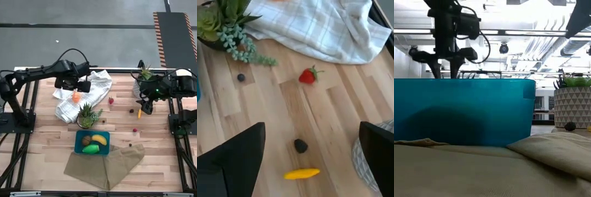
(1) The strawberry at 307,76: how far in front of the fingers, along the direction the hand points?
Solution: 0.262 meters
